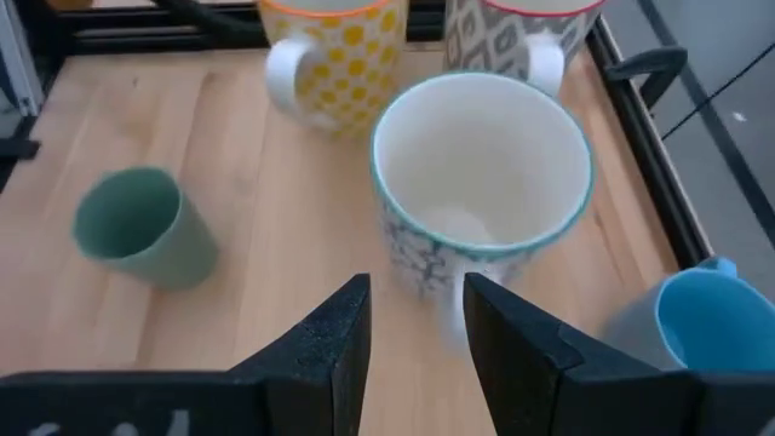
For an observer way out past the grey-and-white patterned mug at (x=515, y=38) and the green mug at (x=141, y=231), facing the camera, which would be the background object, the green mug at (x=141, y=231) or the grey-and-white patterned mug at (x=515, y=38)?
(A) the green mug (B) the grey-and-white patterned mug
(B)

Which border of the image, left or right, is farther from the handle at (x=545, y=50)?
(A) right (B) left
(B)

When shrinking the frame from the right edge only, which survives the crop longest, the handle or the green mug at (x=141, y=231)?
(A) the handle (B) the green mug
(B)

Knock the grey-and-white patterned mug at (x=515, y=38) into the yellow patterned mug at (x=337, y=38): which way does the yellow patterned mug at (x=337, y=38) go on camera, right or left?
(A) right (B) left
(B)

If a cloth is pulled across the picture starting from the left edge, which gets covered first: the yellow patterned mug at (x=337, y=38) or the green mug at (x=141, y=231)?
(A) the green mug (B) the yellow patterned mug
(A)

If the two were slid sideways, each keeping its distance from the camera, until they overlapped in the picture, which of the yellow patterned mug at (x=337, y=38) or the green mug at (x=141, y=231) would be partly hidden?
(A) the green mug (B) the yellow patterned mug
(A)

